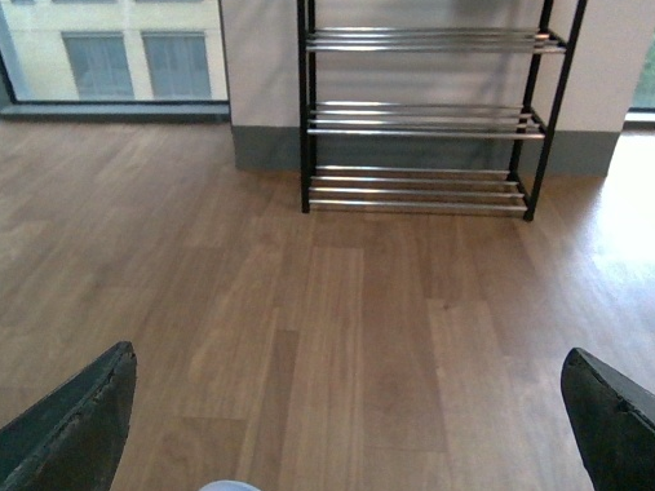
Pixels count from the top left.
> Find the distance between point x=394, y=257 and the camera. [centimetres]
101.4
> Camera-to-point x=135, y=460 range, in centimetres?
62.7
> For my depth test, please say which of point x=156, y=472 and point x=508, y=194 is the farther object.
point x=508, y=194
